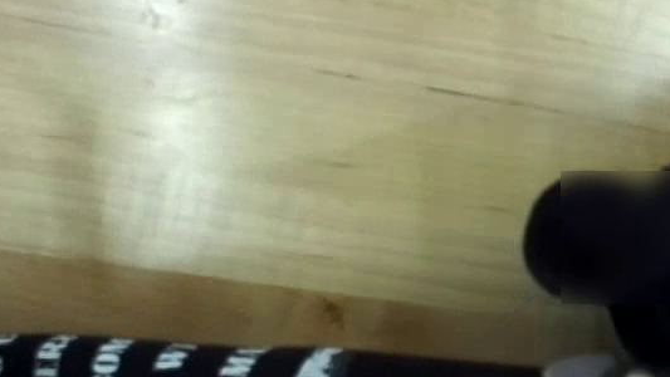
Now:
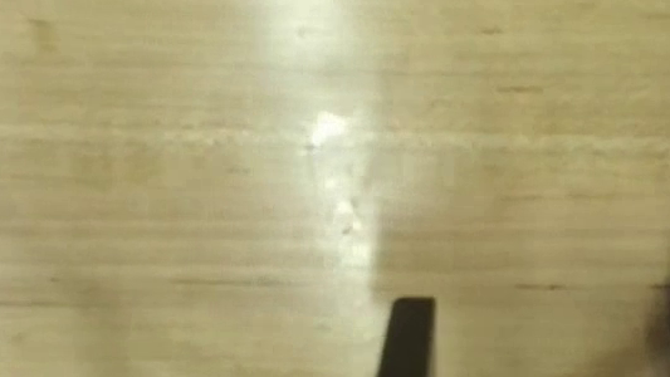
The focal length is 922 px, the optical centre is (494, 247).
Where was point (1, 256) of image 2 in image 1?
out of view
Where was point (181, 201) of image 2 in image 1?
out of view
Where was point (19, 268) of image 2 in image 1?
out of view
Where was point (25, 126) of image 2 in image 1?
out of view
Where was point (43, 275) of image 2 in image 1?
out of view
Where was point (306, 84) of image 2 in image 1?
out of view
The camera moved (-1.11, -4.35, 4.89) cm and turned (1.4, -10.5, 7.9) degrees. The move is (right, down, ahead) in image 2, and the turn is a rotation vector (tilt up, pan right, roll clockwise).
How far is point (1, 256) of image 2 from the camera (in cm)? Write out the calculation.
Same point in image 1: out of view, so can't triangulate
Depth by eye ≈ 19.5 cm
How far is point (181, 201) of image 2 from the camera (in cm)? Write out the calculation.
Same point in image 1: out of view, so can't triangulate
Depth by eye ≈ 19.1 cm
